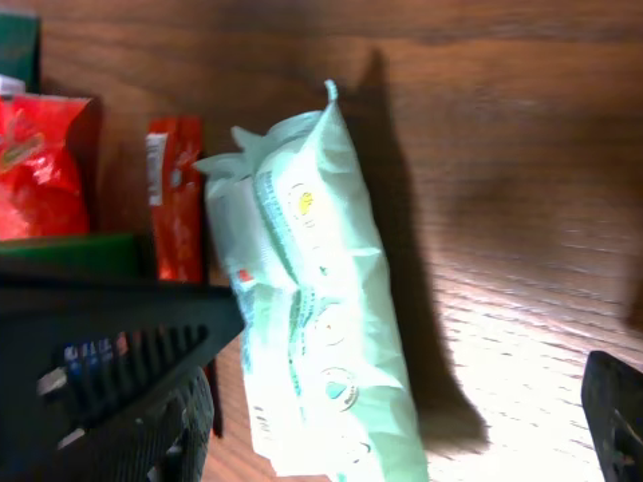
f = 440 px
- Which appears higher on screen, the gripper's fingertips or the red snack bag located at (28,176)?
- The red snack bag located at (28,176)
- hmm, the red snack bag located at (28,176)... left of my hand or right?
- Left
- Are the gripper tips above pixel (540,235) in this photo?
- No
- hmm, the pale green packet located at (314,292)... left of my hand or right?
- Left
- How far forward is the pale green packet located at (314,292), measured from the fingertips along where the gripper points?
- Roughly 4.7 centimetres
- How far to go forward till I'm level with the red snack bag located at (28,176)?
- Roughly 14.5 centimetres
